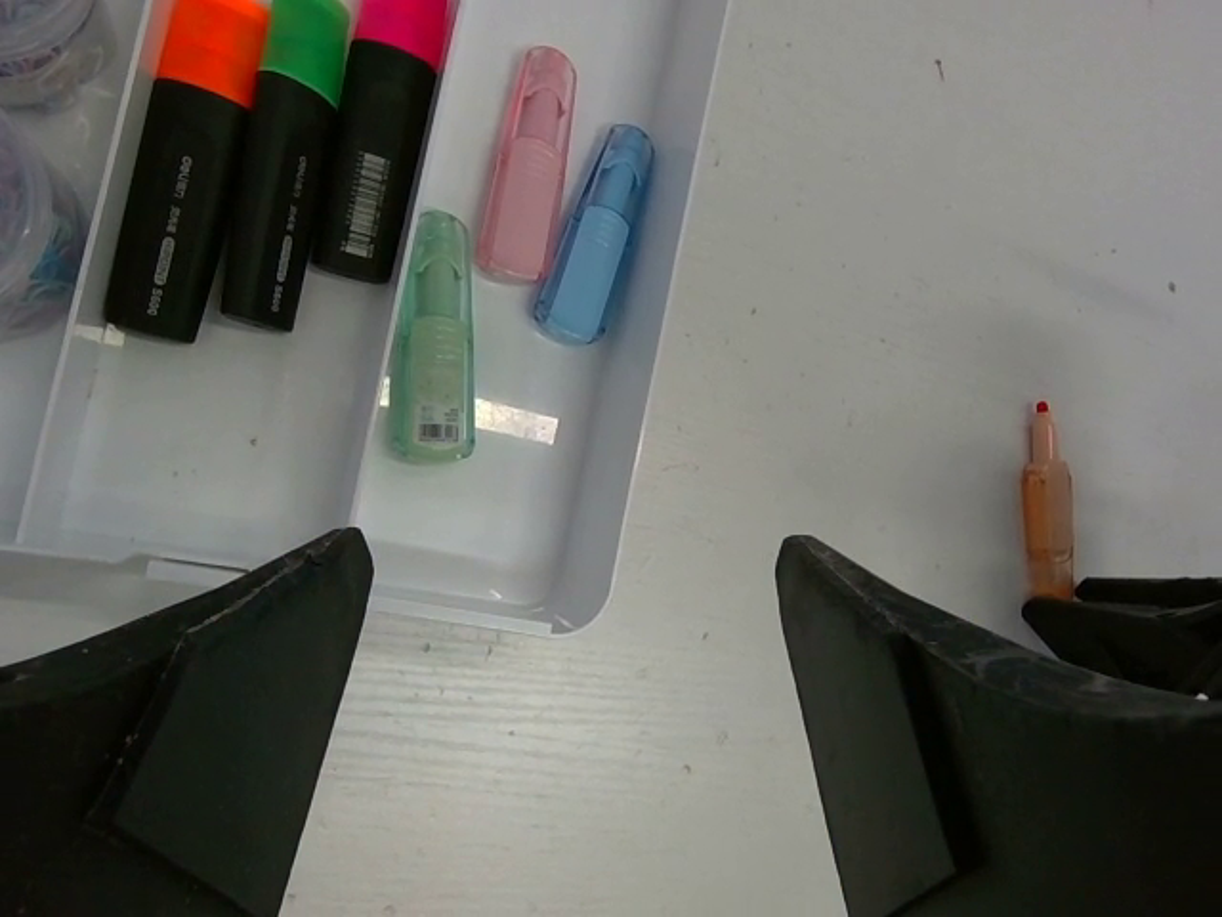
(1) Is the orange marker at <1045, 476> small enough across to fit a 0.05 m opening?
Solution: yes
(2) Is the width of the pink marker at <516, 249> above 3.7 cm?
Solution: no
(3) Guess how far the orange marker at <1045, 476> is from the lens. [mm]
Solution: 377 mm
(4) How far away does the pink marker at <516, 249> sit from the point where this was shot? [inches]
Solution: 10.4 in
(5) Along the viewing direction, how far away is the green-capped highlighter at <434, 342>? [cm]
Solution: 25.0 cm
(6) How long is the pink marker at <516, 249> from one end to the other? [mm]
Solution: 85 mm
